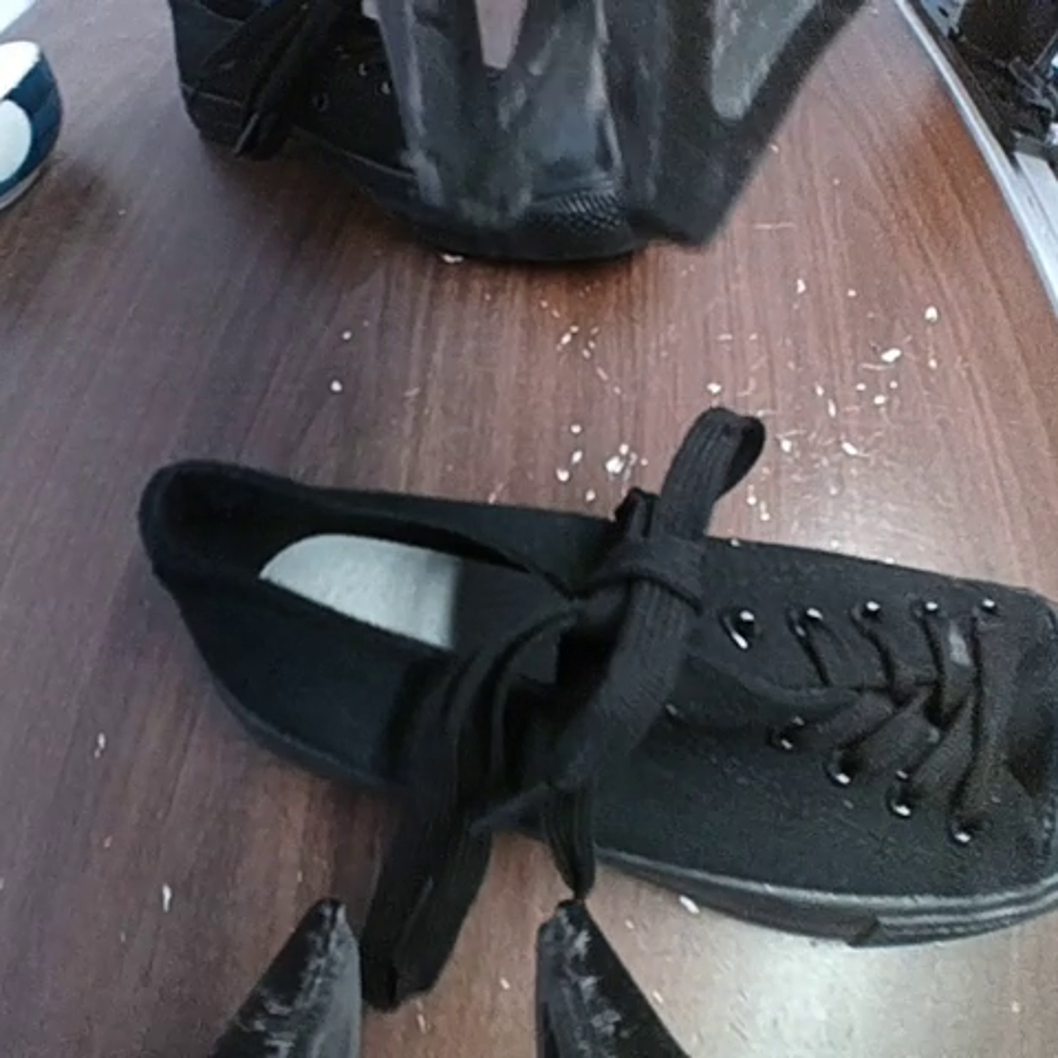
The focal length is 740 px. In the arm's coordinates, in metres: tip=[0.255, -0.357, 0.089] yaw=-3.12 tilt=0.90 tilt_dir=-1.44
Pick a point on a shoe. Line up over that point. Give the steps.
Shoe: at (856, 750)
Going straight down, the gripper lands at: (489, 921)
Gap right in the image ≈ 0.077 m
Gap up in the image ≈ 0.028 m
Image right, in the arm's axes = (cos(yaw), sin(yaw)) = (cos(-3.12), sin(-3.12)) = (-1.000, -0.022)
Image up, in the arm's axes = (-sin(yaw), cos(yaw)) = (0.022, -1.000)
Move = gap right * image right + gap up * image up = 0.077 * (-1.000, -0.022) + 0.028 * (0.022, -1.000) = (-0.076, -0.030) m
Goal = tip + move = (0.255, -0.357) + (-0.076, -0.030) = (0.179, -0.387) m
Distance to move = sqrt((-0.076)^2 + (-0.030)^2) = 0.082 m
Lined up to begin with (within 0.02 m)? 0.082 >= 0.02, so no
